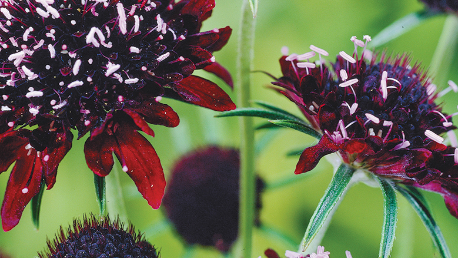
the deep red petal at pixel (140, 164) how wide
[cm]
0.6

